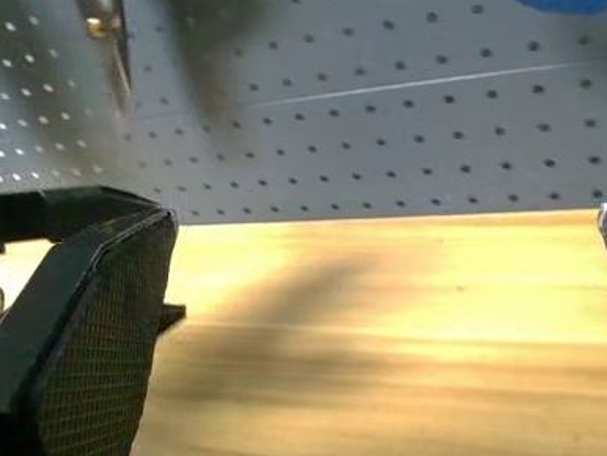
Which one is less deep in the scene, pixel (176, 123) or pixel (398, 393)?
Answer: Pixel (398, 393).
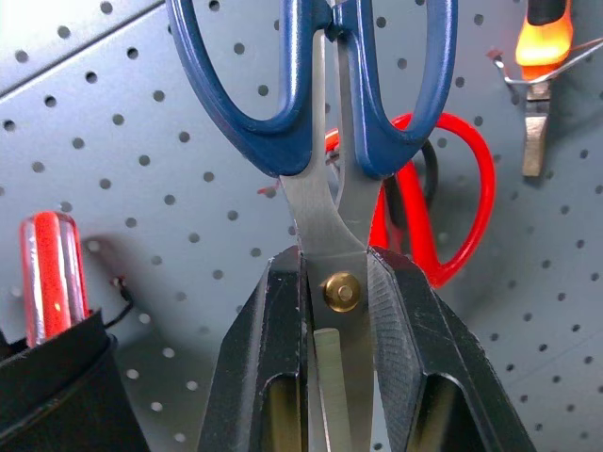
Which one is less deep in the scene, pixel (381, 369) or pixel (134, 436)?
Answer: Pixel (381, 369).
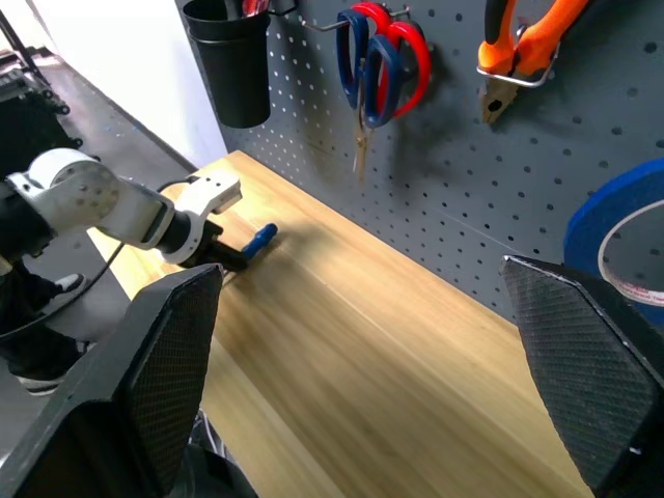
Which one is less deep in the scene, pixel (271, 167) or pixel (578, 120)?
Answer: Pixel (578, 120).
